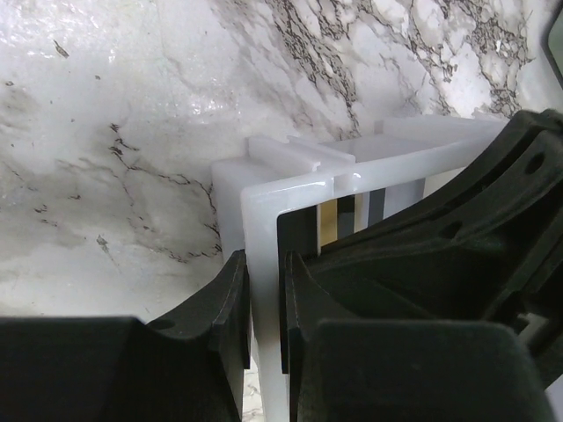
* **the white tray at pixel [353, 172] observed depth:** 12.3 centimetres
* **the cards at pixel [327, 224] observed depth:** 18.8 centimetres
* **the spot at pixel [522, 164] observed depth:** 11.3 centimetres
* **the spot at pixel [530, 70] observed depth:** 29.4 centimetres
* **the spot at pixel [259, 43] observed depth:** 16.9 centimetres
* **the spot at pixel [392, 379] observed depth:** 3.0 centimetres
